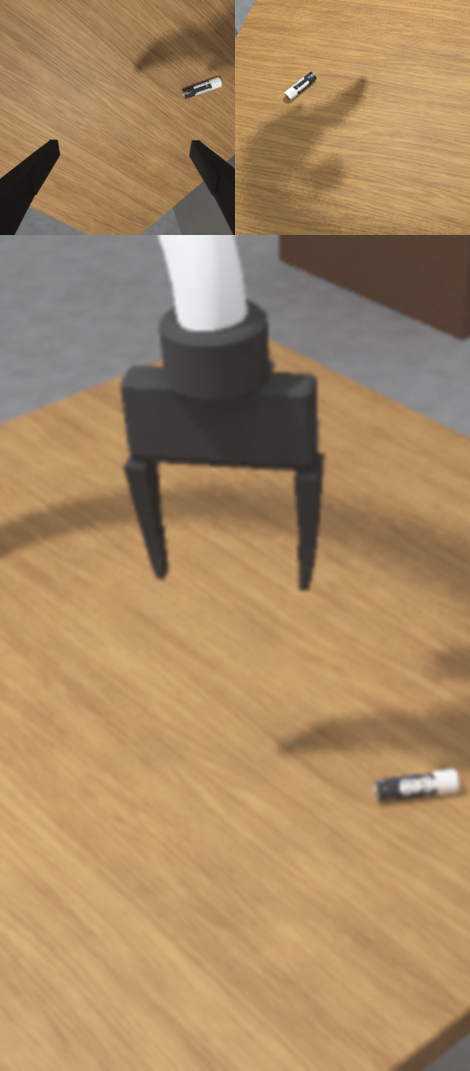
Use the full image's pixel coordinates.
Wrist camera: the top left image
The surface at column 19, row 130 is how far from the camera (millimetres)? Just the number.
348
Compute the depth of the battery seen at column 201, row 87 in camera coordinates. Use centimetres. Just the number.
29.2
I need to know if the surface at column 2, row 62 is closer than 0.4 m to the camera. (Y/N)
Y
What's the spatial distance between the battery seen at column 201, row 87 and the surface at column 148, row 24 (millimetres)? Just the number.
138
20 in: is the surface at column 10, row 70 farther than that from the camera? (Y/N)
N
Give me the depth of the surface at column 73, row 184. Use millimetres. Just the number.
399
